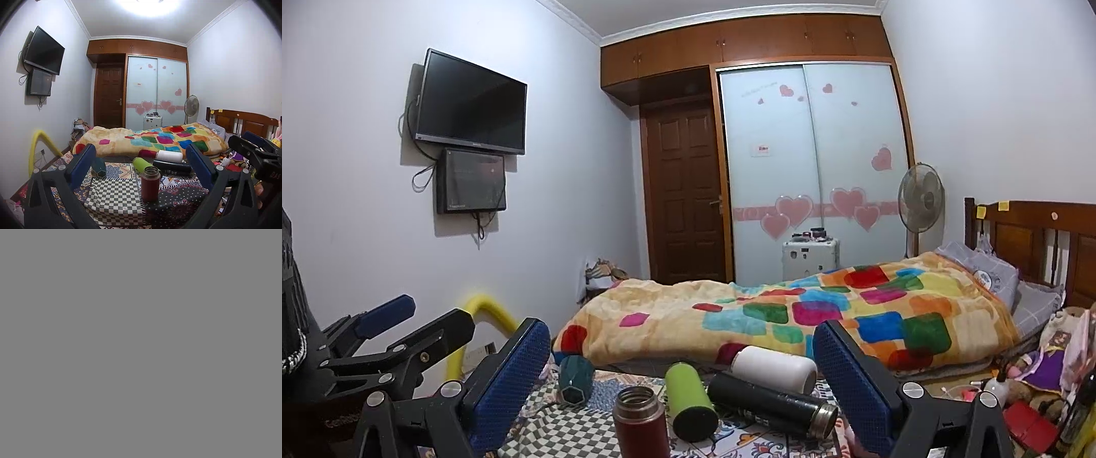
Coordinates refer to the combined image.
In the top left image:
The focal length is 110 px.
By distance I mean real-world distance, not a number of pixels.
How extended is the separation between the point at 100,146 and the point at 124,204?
1.930 ft

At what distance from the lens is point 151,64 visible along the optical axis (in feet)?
7.715

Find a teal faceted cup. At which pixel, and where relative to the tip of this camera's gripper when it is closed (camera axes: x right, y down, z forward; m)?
(99, 167), offset (-0.183, 0.201, 0.275)

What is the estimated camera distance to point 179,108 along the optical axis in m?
2.481

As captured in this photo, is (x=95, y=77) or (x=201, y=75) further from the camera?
(x=95, y=77)

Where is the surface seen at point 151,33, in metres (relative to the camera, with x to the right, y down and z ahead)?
(0.231, -1.849, 2.005)

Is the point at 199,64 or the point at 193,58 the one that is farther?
the point at 193,58

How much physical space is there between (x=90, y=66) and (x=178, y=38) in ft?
7.918

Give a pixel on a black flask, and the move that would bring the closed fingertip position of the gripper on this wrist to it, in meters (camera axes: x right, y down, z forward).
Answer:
[171,167], offset (0.138, 0.209, 0.305)

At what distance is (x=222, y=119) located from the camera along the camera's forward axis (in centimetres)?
132.9

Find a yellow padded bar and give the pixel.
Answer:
(39, 134)

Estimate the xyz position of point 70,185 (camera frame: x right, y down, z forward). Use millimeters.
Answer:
(-54, 55, 54)

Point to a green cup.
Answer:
(141, 163)

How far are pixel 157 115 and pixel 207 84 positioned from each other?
3.928 ft

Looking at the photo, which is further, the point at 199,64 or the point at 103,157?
the point at 199,64

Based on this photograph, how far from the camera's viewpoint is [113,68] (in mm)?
2846

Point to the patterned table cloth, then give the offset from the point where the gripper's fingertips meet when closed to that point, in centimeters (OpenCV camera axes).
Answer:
(112, 195), offset (-10.3, 26.0, 16.5)

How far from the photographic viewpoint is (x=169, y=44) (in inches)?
90.59

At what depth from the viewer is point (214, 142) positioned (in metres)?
0.948

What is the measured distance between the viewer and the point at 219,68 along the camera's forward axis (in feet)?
4.361

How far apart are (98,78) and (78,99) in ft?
3.461

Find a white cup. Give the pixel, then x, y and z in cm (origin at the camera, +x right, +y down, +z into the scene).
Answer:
(170, 156), at (14.5, 21.6, 50.7)

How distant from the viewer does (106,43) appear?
2148 millimetres
